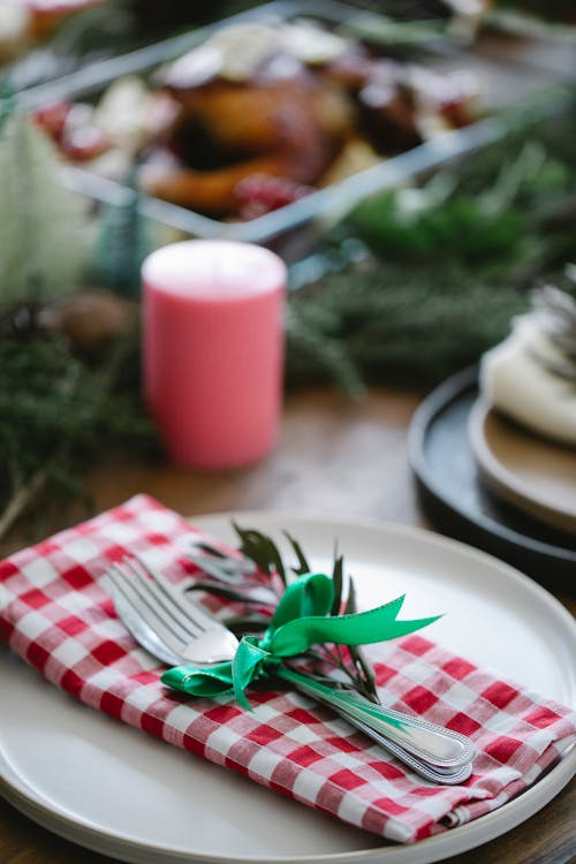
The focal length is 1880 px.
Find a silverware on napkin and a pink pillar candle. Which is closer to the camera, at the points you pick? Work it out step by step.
Silverware on napkin: pixel (218, 644), depth: about 82.0 cm
Pink pillar candle: pixel (213, 350), depth: about 105.2 cm
Compare the depths: 82.0 < 105.2
Closer to the camera: silverware on napkin
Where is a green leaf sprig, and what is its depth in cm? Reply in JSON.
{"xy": [265, 592], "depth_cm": 87.9}
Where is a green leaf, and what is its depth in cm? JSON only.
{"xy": [338, 584], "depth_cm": 85.0}
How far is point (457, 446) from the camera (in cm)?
106.7
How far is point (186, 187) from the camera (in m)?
1.319
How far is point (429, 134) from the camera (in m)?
1.443
